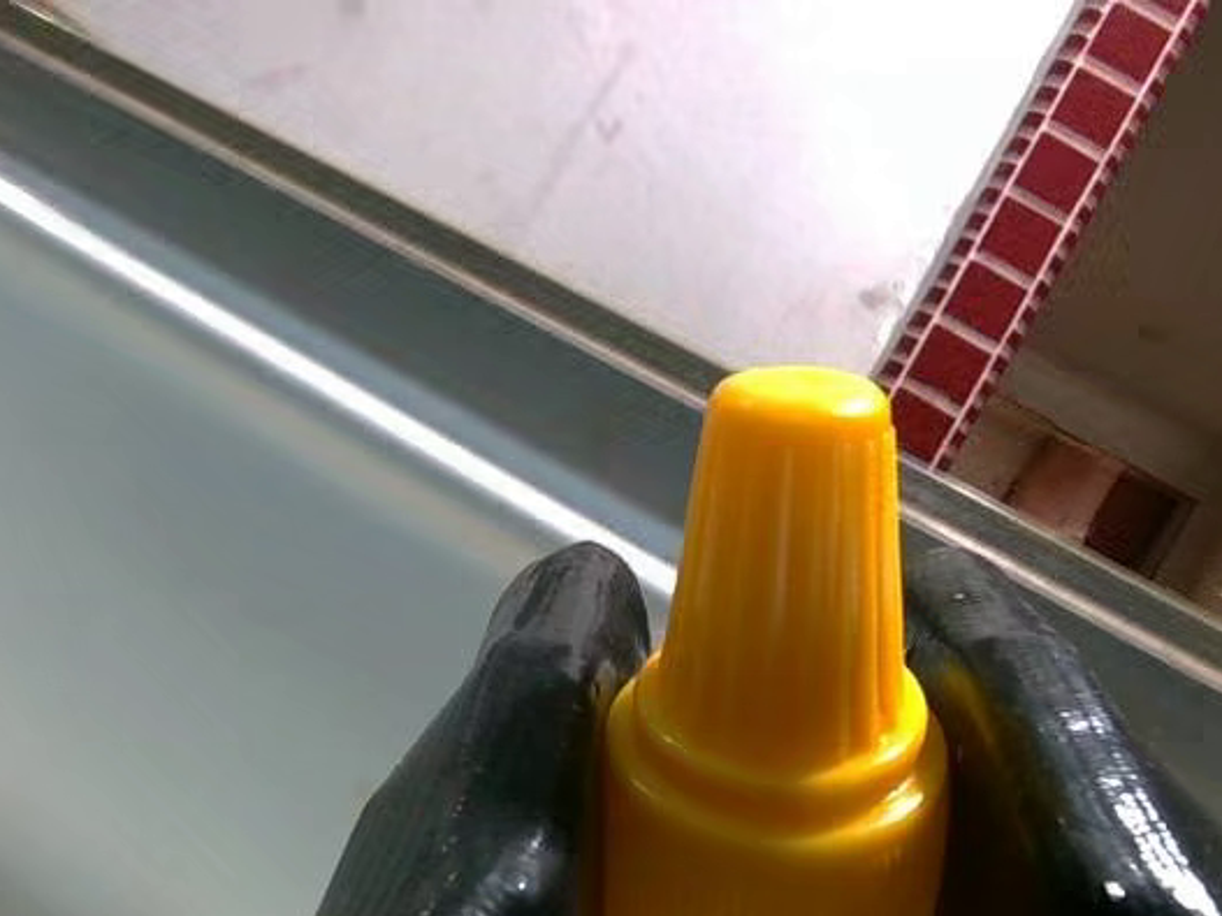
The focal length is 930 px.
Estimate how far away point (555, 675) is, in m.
0.071
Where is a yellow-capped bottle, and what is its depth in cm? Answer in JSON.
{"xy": [777, 740], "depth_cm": 6.5}
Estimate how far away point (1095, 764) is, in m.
0.062
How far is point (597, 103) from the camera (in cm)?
72.5
